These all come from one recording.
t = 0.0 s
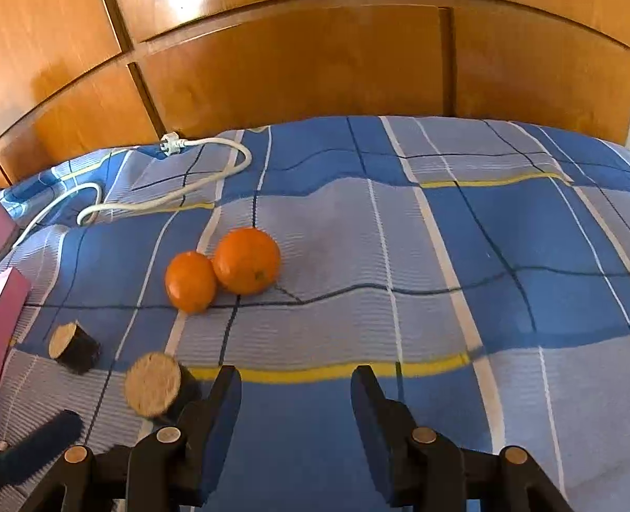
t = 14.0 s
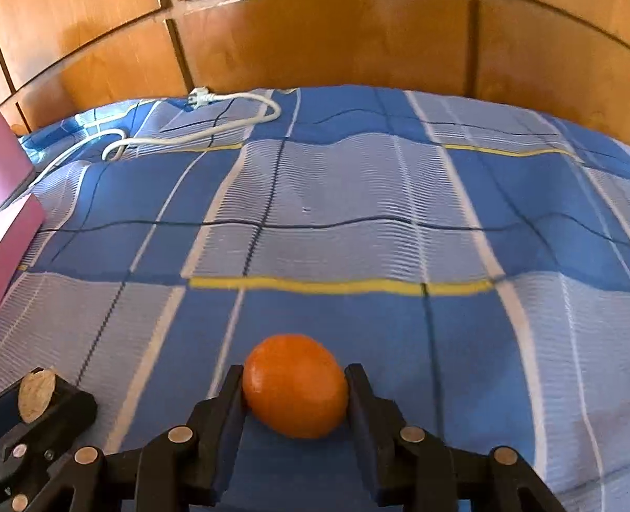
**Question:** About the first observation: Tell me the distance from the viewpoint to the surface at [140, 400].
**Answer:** 4.8 in

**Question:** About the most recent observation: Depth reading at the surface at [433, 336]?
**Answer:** 5.2 in

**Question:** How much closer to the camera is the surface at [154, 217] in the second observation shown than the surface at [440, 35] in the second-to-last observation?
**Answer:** 3.3 in

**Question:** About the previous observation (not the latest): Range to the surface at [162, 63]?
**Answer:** 12.8 in

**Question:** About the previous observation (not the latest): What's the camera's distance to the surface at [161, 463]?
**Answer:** 2.2 in

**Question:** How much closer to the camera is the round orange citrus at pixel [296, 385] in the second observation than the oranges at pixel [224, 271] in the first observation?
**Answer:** 3.4 in

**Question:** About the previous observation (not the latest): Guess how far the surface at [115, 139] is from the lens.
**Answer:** 15.3 in

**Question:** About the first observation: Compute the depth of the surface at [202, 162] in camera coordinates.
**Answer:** 12.6 in

